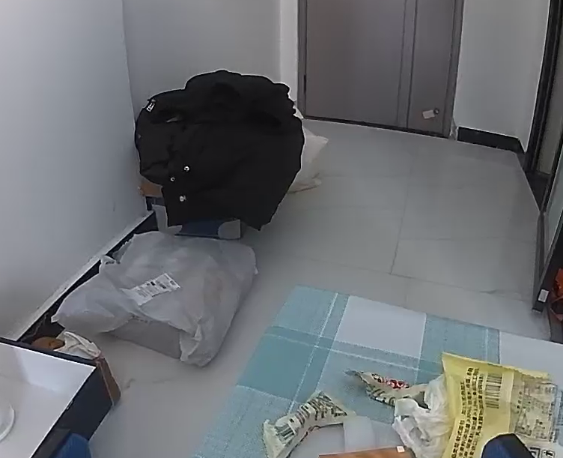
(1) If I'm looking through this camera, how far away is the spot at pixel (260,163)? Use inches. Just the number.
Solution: 44
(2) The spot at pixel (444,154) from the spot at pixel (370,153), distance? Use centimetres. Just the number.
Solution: 38
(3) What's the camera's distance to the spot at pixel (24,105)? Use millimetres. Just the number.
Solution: 836
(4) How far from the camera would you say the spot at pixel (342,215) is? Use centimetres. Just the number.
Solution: 152
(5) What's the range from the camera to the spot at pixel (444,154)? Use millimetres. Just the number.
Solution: 2122
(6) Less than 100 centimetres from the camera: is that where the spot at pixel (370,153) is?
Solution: no
